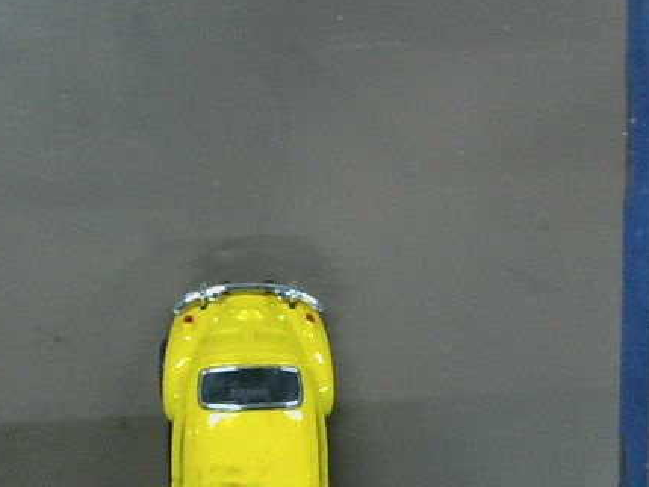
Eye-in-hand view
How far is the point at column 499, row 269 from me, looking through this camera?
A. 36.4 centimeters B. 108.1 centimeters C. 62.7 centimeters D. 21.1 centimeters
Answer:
D. 21.1 centimeters
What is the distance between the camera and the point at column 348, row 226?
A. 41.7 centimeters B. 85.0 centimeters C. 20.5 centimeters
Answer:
C. 20.5 centimeters
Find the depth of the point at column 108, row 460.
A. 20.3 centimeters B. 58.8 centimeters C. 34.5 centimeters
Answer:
A. 20.3 centimeters
